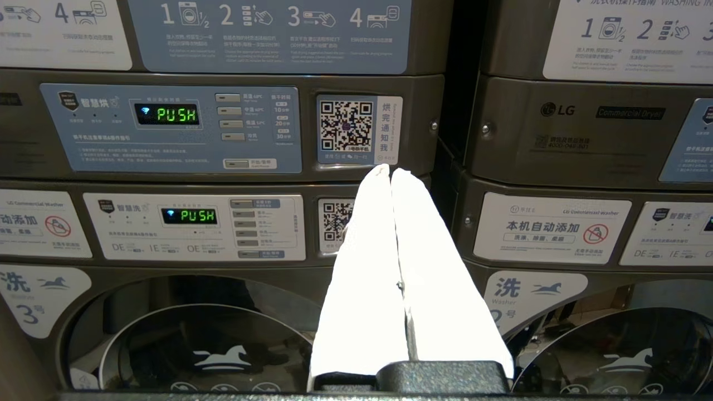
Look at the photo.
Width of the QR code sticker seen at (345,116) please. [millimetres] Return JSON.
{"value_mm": 62}
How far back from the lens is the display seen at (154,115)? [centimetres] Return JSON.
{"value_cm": 41.7}
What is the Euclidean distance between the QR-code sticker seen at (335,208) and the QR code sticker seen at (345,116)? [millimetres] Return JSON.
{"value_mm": 124}
